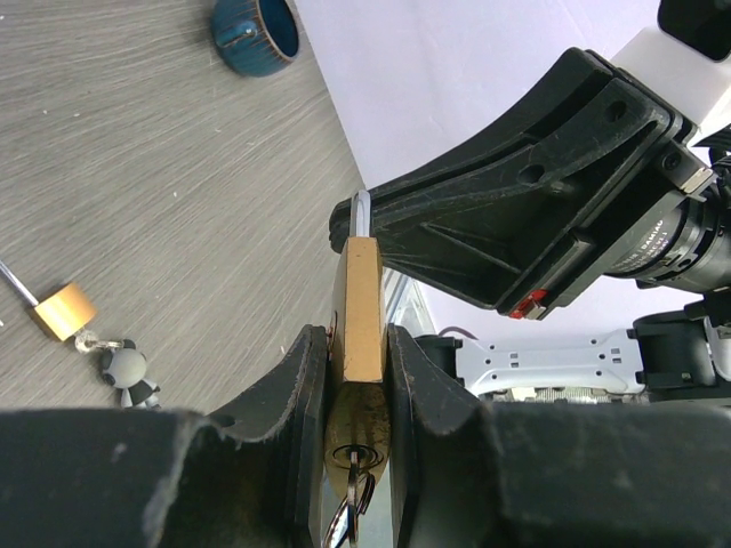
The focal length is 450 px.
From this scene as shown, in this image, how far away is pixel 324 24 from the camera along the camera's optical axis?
0.654 m

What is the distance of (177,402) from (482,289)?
0.890 feet

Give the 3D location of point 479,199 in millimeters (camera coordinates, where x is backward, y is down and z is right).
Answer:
(-164, -28, 41)

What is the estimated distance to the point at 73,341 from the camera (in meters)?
0.288

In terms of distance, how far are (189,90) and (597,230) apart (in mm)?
384

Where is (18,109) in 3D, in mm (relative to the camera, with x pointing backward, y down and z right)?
(-278, -105, -219)

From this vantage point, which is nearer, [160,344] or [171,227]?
[160,344]

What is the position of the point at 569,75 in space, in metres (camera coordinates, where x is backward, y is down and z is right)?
(-0.169, -0.076, 0.077)

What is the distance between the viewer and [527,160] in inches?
6.29

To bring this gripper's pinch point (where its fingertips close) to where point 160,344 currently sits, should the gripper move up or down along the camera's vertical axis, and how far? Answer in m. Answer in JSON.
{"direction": "down", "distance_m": 0.035}

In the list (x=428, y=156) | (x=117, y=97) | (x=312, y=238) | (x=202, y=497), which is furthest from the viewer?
(x=428, y=156)

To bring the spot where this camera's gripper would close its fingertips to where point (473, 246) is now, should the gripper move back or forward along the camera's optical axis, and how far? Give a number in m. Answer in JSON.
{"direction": "forward", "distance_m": 0.038}

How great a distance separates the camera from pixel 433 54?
2.097 feet

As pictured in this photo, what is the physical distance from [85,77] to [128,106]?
3.6cm

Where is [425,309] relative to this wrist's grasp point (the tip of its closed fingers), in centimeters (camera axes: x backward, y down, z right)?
(-76.2, 5.0, 12.2)

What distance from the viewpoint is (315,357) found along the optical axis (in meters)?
0.112

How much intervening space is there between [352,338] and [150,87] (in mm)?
365

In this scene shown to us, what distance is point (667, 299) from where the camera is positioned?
769 mm

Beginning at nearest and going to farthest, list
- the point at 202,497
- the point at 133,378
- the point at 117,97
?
the point at 202,497 → the point at 133,378 → the point at 117,97

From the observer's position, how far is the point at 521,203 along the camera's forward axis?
17.5cm

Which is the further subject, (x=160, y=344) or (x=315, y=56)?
(x=315, y=56)

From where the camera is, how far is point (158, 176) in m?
0.369

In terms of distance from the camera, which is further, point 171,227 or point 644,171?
point 171,227

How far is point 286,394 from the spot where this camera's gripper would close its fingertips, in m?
0.065

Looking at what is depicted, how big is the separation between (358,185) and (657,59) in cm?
57.7

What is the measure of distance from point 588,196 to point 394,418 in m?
0.113

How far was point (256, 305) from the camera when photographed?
0.457 meters
